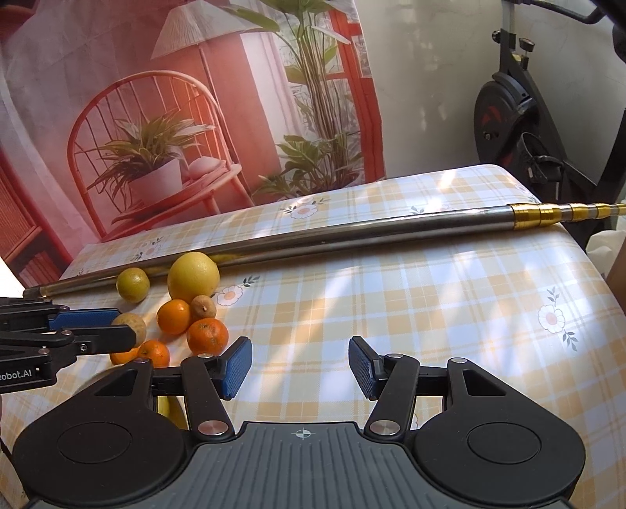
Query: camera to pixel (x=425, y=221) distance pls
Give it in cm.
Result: About 27.9cm.
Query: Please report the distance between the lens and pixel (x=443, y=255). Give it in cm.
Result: About 27.0cm.
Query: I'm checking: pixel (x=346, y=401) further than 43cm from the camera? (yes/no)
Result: No.
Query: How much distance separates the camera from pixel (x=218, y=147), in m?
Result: About 0.679m.
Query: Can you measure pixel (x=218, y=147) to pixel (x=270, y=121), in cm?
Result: About 15.7cm.
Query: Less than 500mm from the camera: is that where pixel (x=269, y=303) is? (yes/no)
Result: Yes.
